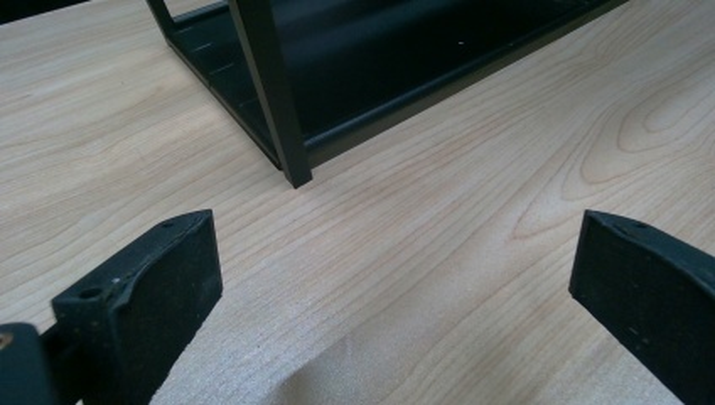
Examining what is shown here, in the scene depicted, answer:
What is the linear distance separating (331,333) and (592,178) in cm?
17.0

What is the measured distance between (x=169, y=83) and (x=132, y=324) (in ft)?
0.984

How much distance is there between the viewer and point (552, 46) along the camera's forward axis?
0.299 m

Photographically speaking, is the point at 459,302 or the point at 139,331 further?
the point at 459,302

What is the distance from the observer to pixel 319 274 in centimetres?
18.4

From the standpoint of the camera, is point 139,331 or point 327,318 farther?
point 327,318

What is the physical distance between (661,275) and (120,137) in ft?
1.024

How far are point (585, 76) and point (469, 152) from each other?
125 mm

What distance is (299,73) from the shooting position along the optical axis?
10.68 inches

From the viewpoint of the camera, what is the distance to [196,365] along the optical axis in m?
0.159

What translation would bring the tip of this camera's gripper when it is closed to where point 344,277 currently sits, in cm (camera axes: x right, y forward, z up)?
(-1.6, 6.9, -3.0)

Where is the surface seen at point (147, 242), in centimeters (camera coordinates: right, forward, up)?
(-4.4, 7.6, -0.8)

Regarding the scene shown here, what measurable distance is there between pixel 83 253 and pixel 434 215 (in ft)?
0.646

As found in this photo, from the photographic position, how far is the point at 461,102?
26.1cm

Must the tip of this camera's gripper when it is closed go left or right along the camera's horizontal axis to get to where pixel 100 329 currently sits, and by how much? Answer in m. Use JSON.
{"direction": "left", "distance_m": 0.052}

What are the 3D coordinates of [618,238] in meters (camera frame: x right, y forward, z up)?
(0.058, 0.081, -0.008)

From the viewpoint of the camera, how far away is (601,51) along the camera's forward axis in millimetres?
291

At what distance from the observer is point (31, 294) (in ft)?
0.619

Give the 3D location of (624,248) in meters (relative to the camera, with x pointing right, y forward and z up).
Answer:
(0.059, 0.080, -0.010)

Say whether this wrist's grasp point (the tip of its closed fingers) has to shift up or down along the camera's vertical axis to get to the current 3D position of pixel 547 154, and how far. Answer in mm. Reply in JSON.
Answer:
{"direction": "up", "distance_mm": 37}

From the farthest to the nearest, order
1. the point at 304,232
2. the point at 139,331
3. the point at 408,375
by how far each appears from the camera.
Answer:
the point at 304,232 > the point at 408,375 > the point at 139,331

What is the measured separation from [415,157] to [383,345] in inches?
4.63

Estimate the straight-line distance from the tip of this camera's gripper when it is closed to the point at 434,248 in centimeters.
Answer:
8.2

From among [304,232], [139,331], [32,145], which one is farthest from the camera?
[32,145]

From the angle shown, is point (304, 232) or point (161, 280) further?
point (304, 232)

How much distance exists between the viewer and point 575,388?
14.4cm

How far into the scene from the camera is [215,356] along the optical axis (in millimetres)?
161
